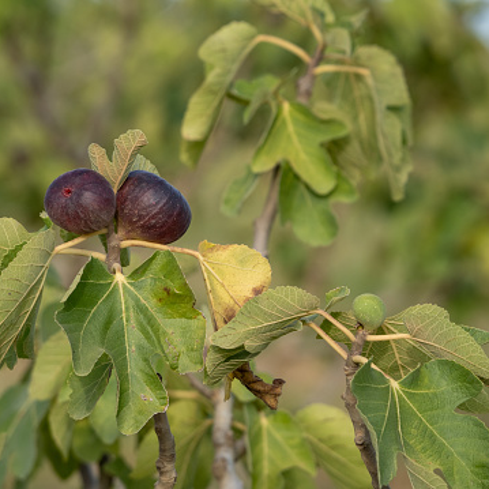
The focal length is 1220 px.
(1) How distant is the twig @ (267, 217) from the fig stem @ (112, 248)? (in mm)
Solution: 287
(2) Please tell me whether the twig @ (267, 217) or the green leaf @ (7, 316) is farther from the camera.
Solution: twig
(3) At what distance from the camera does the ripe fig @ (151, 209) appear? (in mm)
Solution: 675
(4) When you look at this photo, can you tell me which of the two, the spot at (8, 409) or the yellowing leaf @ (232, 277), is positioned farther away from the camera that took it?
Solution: spot at (8, 409)
